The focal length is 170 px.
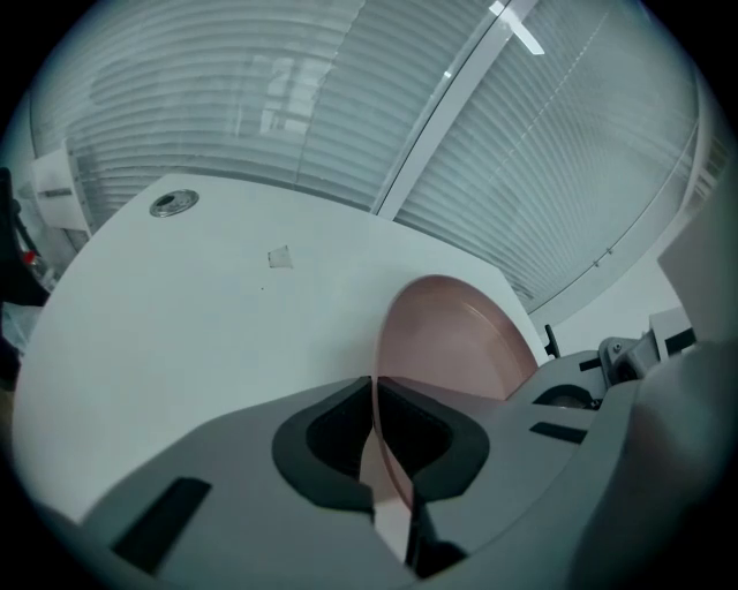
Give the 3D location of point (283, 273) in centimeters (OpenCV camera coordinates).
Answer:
(-7.8, -1.8, 14.5)

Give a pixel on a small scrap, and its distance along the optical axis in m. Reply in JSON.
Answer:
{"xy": [279, 256], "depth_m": 0.154}

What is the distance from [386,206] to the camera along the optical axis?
0.28 meters

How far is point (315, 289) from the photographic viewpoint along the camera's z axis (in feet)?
0.50

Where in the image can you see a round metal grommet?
[173,203]

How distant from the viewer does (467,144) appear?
212mm

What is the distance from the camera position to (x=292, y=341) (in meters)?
0.12

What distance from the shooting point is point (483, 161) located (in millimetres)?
234

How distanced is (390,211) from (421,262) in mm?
113

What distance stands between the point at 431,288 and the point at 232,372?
0.634 feet

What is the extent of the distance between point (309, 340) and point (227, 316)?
0.06m

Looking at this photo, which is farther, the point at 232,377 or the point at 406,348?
the point at 406,348

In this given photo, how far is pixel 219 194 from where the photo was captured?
0.16 metres

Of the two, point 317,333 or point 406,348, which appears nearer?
point 317,333

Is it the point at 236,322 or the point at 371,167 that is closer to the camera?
the point at 236,322

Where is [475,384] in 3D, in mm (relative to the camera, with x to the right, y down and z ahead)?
(121, 104, 169)

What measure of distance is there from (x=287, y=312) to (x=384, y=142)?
0.28 metres

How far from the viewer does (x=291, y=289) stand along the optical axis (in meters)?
0.14

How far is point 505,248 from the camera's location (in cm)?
40.5
